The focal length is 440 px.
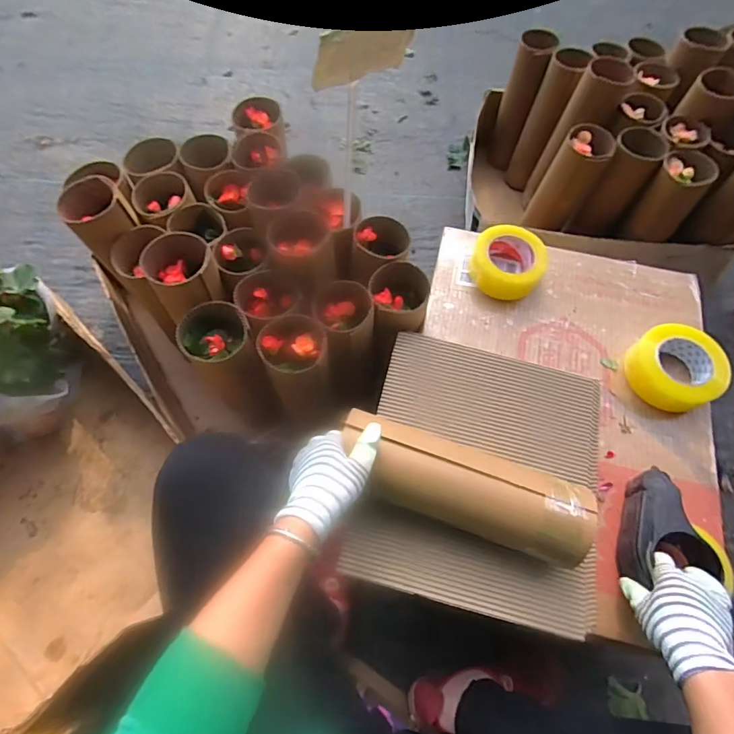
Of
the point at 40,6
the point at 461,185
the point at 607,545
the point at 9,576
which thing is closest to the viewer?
the point at 607,545

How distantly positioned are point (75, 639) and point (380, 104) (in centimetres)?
150.8

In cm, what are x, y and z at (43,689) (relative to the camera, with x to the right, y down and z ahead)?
(-53.4, 53.3, 72.9)

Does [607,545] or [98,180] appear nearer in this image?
[607,545]

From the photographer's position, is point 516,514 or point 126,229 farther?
point 126,229

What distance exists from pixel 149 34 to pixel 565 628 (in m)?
1.93

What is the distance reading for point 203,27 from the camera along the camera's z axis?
4.828 ft

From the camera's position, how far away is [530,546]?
0.50m

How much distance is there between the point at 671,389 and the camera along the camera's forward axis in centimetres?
66.2

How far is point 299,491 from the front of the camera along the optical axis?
0.44 m

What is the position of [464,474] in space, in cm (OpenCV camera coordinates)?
(11.9, 13.1, 53.8)

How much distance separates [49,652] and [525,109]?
1.51 metres

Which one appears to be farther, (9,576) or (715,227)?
(715,227)

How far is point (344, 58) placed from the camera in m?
0.48

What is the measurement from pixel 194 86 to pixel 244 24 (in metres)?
0.36

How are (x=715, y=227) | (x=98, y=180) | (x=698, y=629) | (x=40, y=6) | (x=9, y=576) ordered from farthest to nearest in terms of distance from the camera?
(x=40, y=6) → (x=715, y=227) → (x=9, y=576) → (x=98, y=180) → (x=698, y=629)

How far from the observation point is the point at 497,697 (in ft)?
2.31

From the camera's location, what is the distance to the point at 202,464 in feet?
1.71

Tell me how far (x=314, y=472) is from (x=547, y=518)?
262mm

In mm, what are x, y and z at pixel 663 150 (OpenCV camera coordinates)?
(564, -412, 839)

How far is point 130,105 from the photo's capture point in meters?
1.31

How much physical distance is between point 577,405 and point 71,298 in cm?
113.0

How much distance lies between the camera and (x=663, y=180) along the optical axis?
851mm
